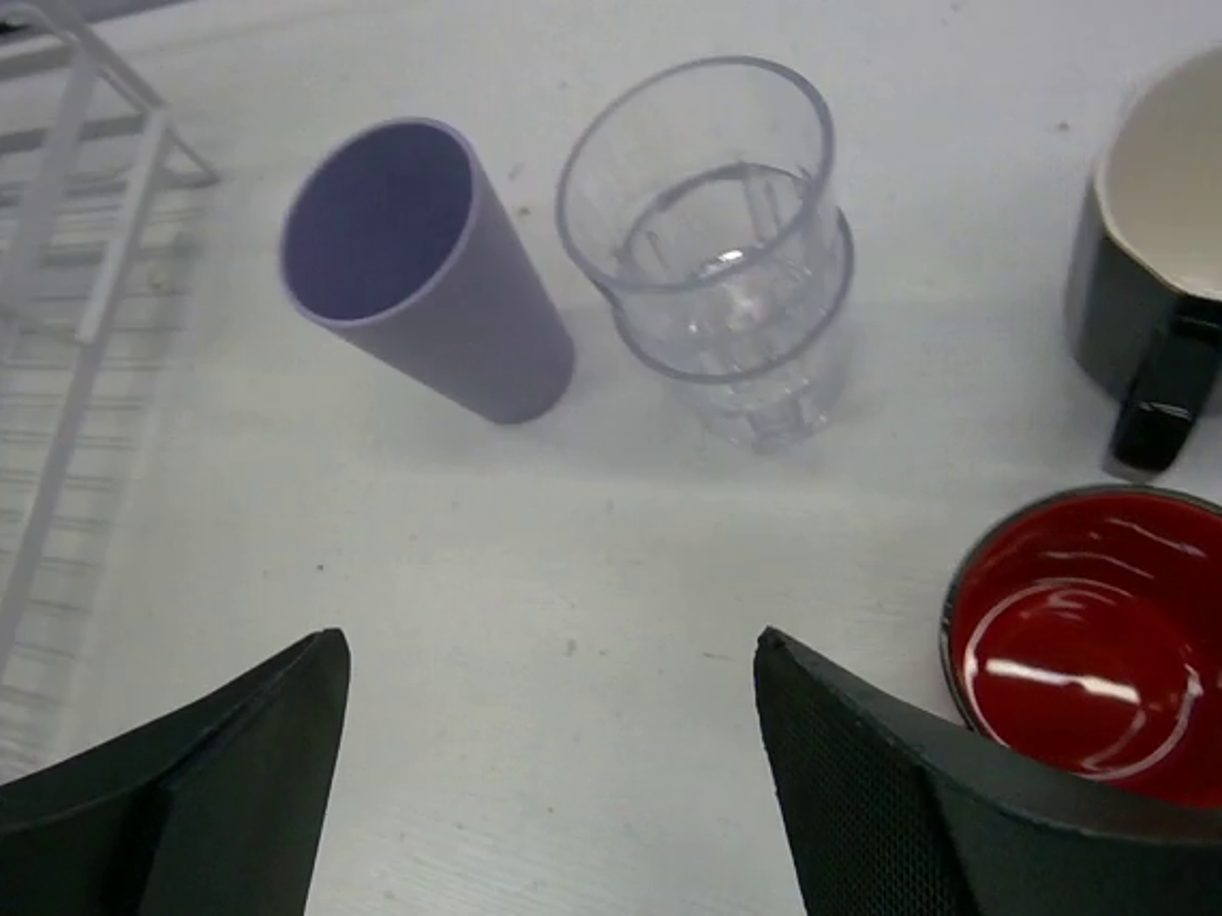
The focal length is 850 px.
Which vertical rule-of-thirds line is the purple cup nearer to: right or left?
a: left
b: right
a
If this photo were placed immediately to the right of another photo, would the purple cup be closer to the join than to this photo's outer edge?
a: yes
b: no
a
